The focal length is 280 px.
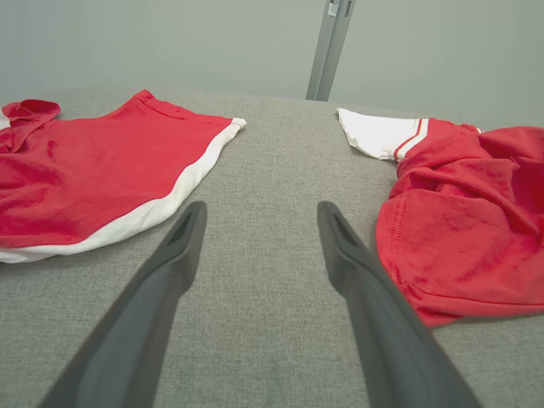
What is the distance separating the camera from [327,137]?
1.159 feet

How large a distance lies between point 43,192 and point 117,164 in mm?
76

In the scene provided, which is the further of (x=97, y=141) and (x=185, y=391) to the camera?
(x=97, y=141)

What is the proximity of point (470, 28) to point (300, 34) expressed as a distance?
1.493 feet

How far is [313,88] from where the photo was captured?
77.8 cm

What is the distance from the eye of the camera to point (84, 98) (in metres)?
0.372

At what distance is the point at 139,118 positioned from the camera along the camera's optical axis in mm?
325

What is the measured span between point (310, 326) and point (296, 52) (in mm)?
708

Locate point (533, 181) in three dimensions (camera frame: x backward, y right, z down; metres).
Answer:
(-0.269, 0.249, -0.021)

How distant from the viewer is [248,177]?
0.270 m

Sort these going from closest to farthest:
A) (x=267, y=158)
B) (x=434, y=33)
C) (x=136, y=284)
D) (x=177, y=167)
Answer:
1. (x=136, y=284)
2. (x=177, y=167)
3. (x=267, y=158)
4. (x=434, y=33)

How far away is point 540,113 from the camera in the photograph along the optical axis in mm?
904

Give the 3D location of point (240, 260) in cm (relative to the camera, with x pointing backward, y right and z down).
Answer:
(-20.5, -2.3, 4.2)

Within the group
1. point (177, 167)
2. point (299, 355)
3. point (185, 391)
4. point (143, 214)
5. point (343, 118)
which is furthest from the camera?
point (343, 118)

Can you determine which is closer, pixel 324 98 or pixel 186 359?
pixel 186 359

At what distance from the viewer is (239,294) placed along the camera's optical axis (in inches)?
7.43

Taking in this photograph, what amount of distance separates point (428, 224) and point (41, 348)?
0.273m

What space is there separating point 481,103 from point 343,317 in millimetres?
984

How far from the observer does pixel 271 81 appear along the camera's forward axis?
2.459ft

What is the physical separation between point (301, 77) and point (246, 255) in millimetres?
677

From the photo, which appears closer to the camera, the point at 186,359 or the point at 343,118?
the point at 186,359

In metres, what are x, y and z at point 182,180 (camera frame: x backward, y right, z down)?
(-0.241, -0.079, -0.021)

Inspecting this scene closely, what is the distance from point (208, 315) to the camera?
0.176m
